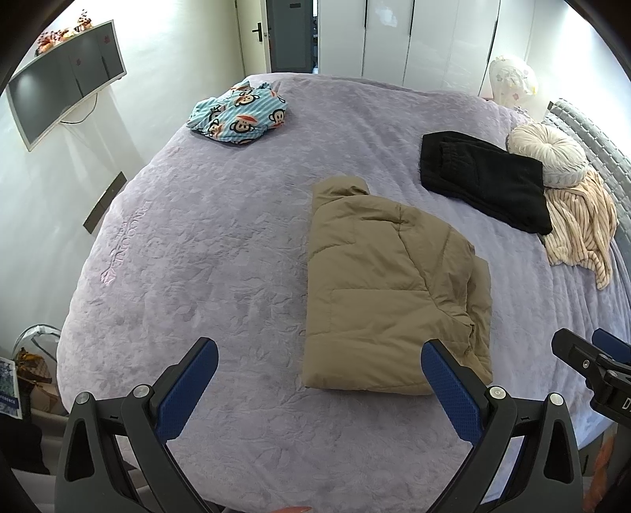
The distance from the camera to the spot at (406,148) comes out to 670 millimetres.
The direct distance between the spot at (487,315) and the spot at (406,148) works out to 579 millimetres.
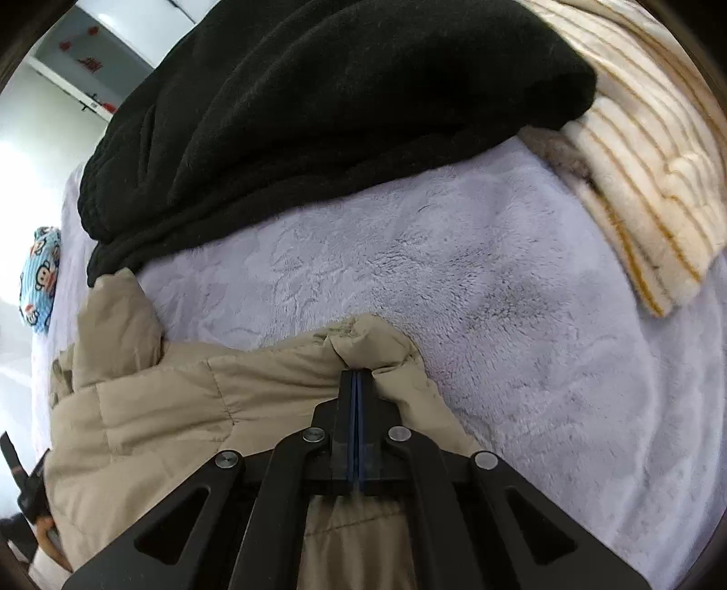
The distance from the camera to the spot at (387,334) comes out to 110 millimetres.
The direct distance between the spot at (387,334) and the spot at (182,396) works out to 104 millimetres.
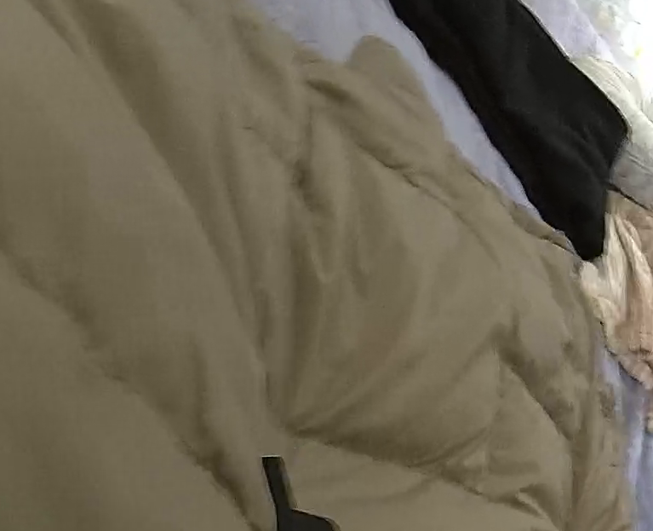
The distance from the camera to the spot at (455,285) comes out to 187 millimetres.
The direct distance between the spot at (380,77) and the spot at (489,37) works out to 376 millimetres.
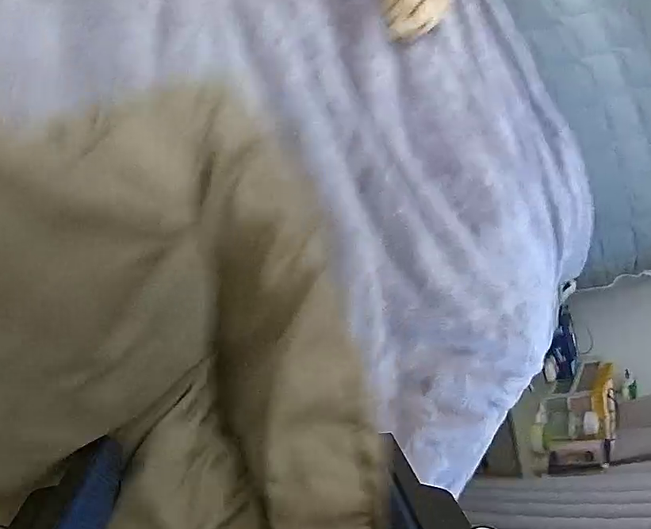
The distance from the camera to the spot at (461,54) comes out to 507 millimetres.
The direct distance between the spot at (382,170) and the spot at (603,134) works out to 547 millimetres.
